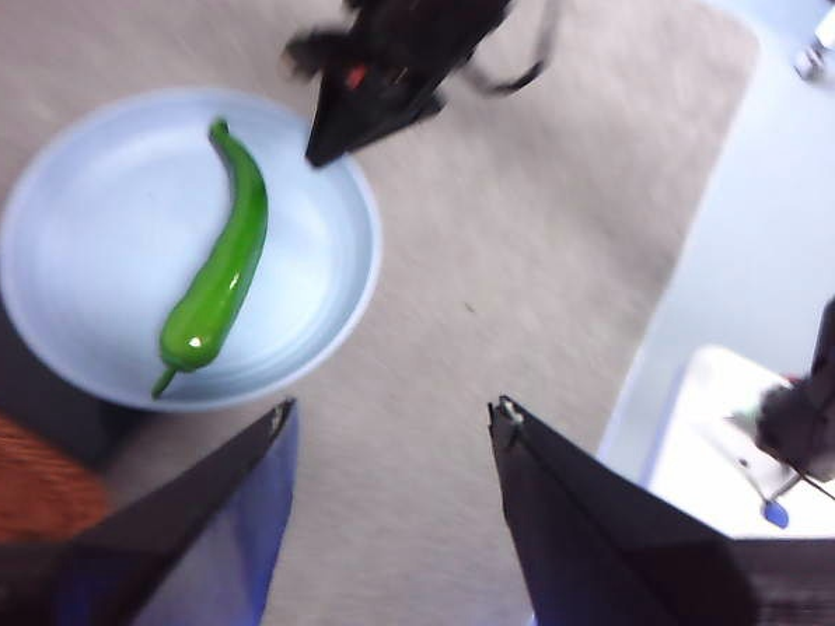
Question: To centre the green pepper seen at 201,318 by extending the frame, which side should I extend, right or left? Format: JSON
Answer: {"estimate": "left"}

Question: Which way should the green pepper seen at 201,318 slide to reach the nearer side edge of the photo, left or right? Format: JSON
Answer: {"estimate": "left"}

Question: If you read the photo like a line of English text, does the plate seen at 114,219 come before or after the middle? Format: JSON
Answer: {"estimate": "before"}

